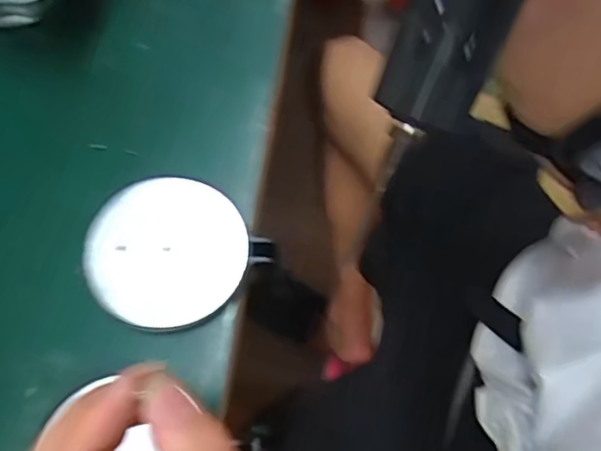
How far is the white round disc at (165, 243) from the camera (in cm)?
32.6
